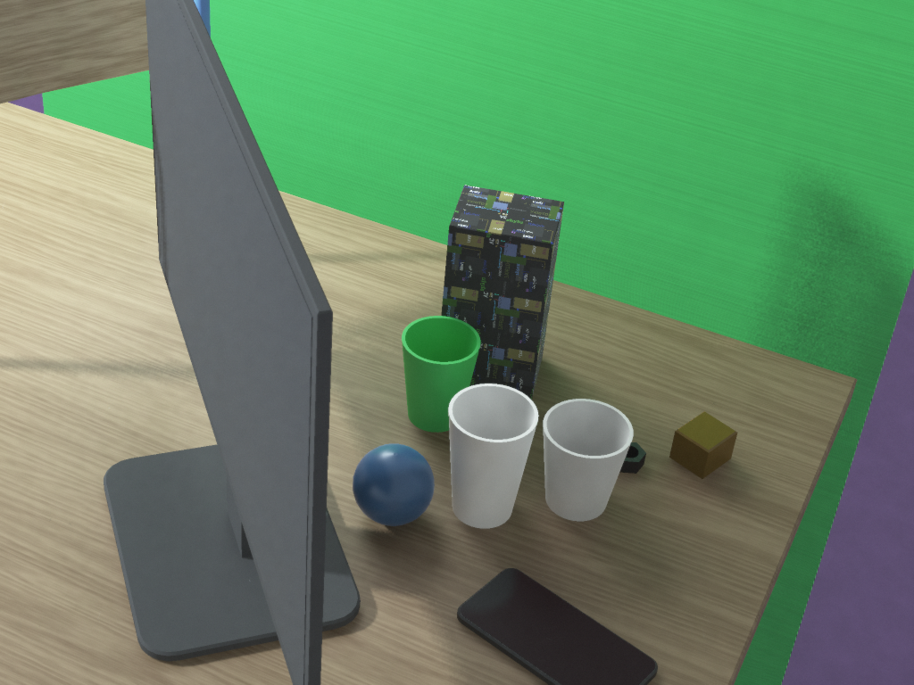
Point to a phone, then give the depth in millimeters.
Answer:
(552, 635), 1151 millimeters

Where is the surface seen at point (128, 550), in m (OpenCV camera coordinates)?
(-0.256, 0.163, 1.184)

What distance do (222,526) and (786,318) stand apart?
75.0cm

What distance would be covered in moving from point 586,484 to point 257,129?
0.821 m

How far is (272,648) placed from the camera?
113.0 centimetres

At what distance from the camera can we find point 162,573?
1.168 meters

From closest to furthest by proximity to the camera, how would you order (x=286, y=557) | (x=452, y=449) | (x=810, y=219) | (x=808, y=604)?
(x=286, y=557), (x=452, y=449), (x=810, y=219), (x=808, y=604)

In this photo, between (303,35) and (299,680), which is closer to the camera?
(299,680)

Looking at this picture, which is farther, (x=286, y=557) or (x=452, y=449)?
(x=452, y=449)

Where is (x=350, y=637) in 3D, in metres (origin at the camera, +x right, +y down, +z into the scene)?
(-0.081, 0.223, 1.145)

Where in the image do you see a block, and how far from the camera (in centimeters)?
(702, 444), 130.1 centimeters

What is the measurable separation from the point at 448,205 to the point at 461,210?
500mm

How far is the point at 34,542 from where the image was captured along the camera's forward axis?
1.197 m

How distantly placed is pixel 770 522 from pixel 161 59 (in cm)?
62.6

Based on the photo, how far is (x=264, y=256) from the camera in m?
0.867

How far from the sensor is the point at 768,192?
161.1cm

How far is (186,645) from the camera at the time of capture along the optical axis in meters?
1.114

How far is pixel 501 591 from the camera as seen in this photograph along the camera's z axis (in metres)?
1.182

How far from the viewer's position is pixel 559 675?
1.120m
